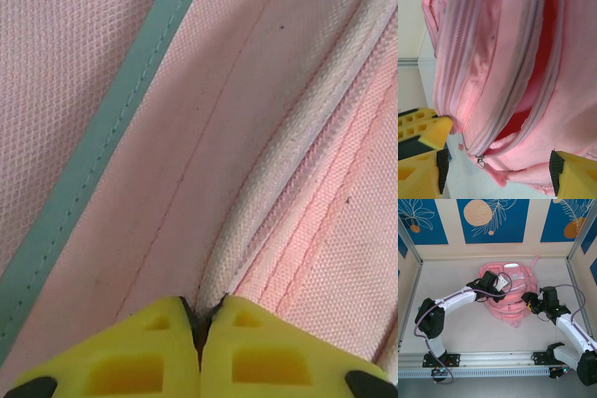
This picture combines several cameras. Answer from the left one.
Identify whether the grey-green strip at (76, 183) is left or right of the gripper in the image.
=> Left
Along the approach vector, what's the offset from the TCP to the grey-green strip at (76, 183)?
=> 3.6 centimetres
